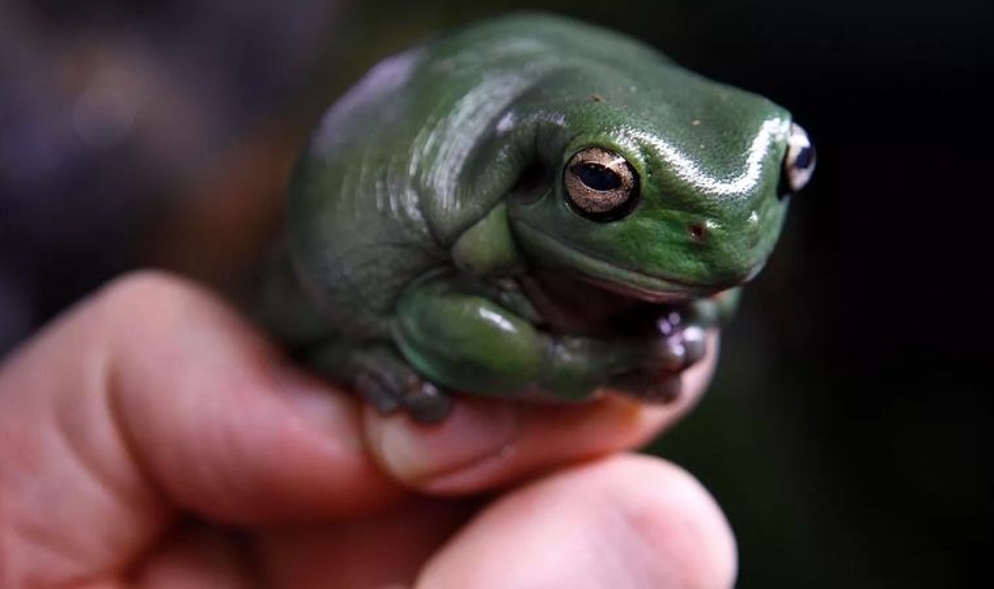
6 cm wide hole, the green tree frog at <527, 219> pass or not Yes
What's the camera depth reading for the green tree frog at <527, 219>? Close to 12.3 cm.
